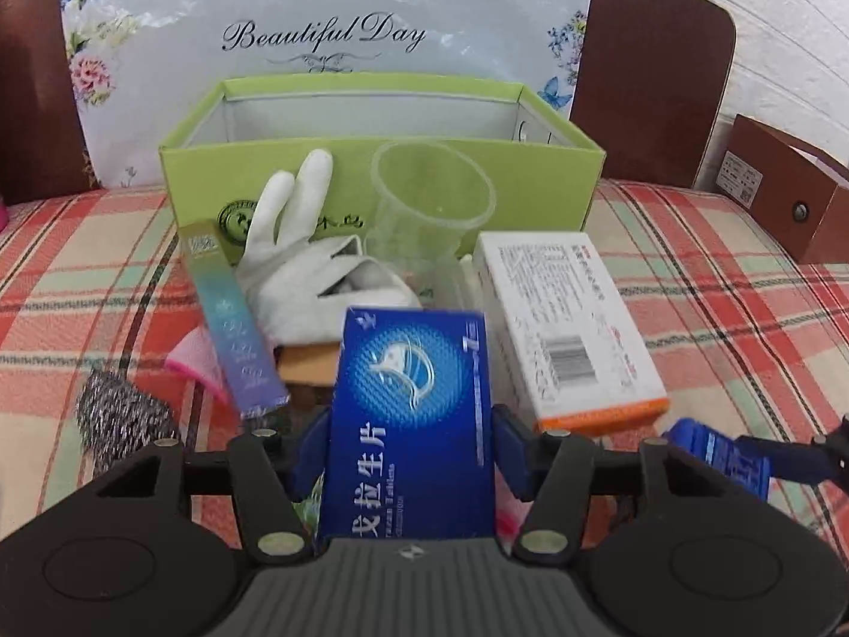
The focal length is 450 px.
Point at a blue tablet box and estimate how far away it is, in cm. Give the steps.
Position in the image: (411, 409)
Endpoints: (328, 424), (490, 424)
Size in pixels = 490 - 328 = 162 px
Physical size ~ 5.1 cm
Distance from the camera = focal length * physical size / size in pixels = 450 * 5.1 / 162 = 14.2 cm
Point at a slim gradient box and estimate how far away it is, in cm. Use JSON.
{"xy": [234, 331], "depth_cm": 18.7}
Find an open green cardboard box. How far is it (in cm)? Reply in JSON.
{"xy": [349, 174], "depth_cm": 24.6}
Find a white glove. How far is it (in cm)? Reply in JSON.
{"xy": [297, 259], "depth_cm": 23.7}
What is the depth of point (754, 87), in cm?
40.2
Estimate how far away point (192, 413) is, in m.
0.202
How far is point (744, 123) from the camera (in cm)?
40.8
